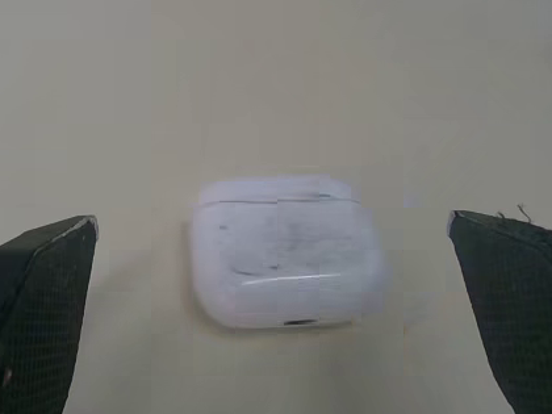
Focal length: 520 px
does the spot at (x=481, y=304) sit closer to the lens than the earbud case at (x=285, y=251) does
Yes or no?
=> Yes.
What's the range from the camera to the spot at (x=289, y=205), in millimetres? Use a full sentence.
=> The spot at (x=289, y=205) appears at a camera distance of 143mm.
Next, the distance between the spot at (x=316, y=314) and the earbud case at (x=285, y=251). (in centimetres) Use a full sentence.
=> A straight line from the spot at (x=316, y=314) to the earbud case at (x=285, y=251) would be 1.7cm long.
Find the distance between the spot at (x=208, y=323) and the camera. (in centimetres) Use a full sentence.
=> From the lens, the spot at (x=208, y=323) is about 13.1cm away.
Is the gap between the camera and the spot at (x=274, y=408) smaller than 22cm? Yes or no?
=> Yes.
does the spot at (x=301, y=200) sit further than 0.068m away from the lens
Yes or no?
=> Yes.
